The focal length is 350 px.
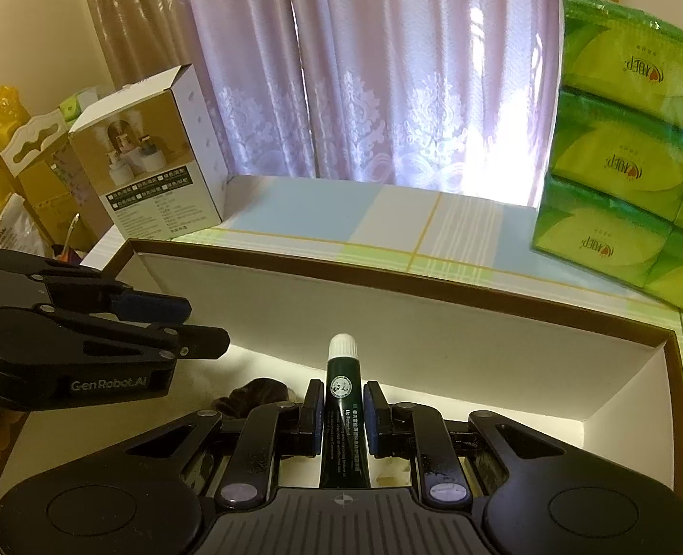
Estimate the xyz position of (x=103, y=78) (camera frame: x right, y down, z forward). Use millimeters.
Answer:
(-1131, -977, 1216)

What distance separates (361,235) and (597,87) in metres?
0.263

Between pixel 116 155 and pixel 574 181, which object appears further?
pixel 116 155

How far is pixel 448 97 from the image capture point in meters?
1.046

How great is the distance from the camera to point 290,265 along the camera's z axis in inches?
7.15

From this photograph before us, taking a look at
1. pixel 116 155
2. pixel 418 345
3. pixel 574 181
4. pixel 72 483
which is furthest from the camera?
pixel 116 155

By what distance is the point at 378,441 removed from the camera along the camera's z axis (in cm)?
8.5

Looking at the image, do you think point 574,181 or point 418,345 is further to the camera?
point 574,181

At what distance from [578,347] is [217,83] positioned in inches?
56.09

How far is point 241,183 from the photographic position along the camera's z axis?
0.460 metres

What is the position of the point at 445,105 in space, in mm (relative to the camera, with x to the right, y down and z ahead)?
(351, -588, 1070)

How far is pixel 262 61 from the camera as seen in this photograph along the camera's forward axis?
107.8cm

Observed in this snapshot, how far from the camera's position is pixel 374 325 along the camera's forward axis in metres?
0.191

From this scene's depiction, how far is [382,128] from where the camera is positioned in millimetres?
1180

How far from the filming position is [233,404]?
0.216 m

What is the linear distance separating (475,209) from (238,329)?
0.900 feet

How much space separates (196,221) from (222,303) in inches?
7.93

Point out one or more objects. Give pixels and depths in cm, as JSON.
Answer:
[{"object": "box", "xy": [439, 327], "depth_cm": 17.4}, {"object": "checked tablecloth", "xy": [325, 217], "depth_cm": 38.5}, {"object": "carton", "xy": [153, 164], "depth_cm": 32.7}]
